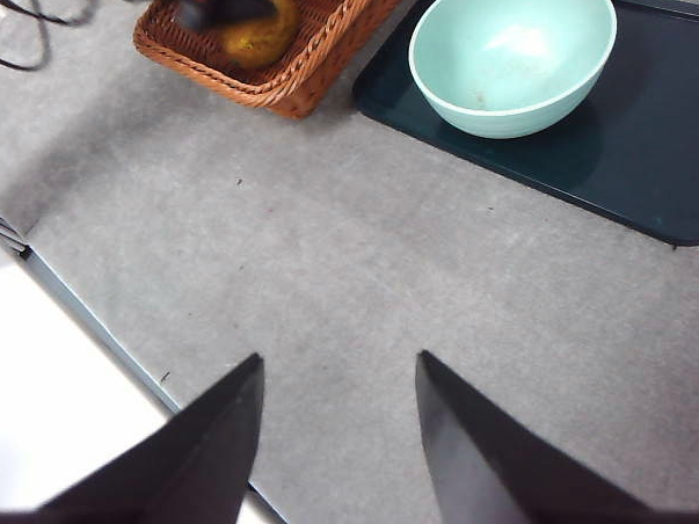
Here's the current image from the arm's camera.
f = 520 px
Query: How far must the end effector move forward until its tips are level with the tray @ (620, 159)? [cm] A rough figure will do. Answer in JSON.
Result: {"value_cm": 21}
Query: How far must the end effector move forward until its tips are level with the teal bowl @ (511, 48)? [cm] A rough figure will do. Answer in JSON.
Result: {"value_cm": 29}
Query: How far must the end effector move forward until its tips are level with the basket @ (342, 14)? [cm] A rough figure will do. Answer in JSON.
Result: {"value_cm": 31}
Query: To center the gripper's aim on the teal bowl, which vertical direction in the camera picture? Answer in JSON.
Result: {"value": "up"}
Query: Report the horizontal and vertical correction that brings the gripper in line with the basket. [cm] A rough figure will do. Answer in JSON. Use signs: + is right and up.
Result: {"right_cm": 0, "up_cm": 9}
